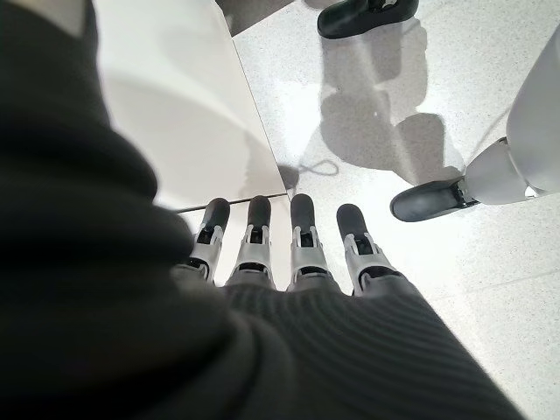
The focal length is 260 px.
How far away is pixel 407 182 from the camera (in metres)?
0.478

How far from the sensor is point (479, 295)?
45.5 centimetres

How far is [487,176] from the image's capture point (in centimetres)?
30.8

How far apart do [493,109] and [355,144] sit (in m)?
0.226

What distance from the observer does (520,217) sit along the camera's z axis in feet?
1.412

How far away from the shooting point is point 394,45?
473mm

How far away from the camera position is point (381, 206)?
1.617ft

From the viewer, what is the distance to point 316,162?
1.711ft

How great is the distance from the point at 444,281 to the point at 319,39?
516mm

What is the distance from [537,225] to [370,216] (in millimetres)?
264

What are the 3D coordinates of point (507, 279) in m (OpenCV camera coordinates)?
(0.434, 0.117, 0.441)

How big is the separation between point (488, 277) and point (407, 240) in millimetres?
145

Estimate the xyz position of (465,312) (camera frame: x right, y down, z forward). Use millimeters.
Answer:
(376, 182, 463)

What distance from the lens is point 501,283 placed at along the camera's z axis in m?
0.444

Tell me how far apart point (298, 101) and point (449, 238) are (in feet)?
1.258

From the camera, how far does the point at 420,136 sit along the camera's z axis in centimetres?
46.8

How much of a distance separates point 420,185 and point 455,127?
11.5cm

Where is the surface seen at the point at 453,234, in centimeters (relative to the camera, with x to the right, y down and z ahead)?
(35.2, 4.1, 46.2)
